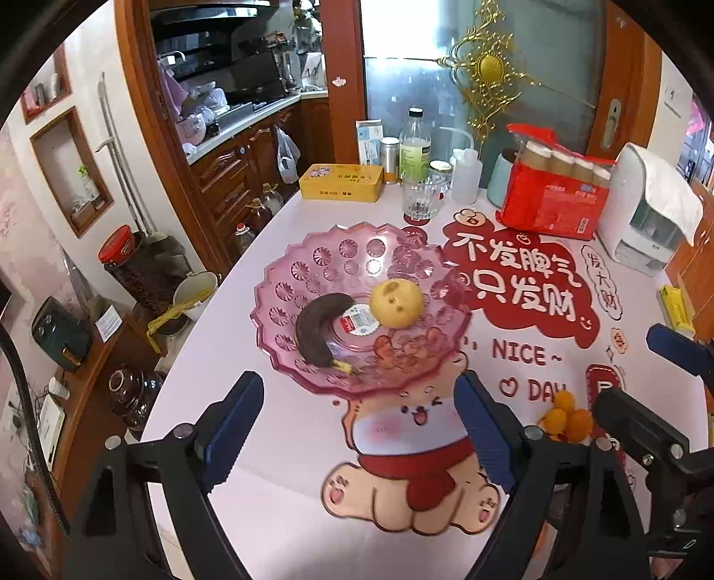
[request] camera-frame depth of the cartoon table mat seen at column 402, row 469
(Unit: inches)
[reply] 10.5 in
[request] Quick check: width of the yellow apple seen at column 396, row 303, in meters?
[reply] 0.071 m
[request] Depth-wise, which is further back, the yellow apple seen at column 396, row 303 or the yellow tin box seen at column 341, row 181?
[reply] the yellow tin box
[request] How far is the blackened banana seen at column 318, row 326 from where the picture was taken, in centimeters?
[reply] 33.9 cm
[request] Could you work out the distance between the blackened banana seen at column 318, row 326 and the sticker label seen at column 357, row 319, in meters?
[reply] 0.069 m
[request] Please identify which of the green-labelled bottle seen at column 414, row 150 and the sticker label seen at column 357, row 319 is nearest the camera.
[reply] the sticker label
